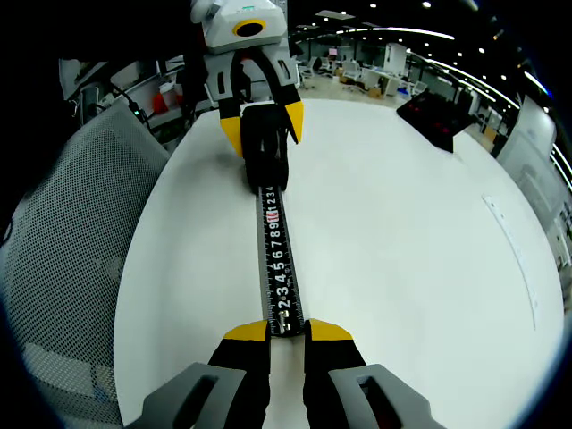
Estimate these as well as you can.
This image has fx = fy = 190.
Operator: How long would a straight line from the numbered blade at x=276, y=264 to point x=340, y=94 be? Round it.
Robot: Looks like 144 in.
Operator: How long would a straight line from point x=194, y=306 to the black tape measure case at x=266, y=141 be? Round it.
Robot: Looks like 7 in.
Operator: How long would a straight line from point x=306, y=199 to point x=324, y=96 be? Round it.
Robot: Looks like 129 in.
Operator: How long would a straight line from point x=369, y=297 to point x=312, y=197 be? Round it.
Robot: Looks like 5 in.
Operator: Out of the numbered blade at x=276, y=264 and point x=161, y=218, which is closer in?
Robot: the numbered blade at x=276, y=264
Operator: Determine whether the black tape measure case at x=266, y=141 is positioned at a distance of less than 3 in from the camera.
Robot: No.
